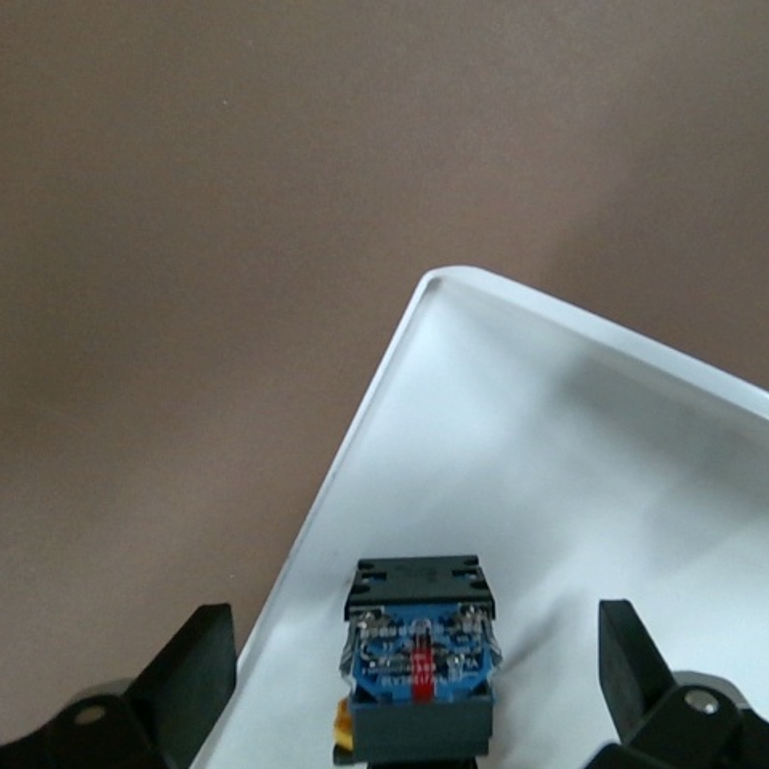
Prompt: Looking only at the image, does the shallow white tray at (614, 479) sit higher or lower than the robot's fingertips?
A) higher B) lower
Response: A)

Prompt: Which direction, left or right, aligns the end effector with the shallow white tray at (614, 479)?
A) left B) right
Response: B)

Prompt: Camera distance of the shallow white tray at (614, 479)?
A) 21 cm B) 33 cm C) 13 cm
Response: A)

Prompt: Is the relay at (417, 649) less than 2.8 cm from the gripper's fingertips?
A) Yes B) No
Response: A)

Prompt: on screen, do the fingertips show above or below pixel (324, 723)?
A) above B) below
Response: A)

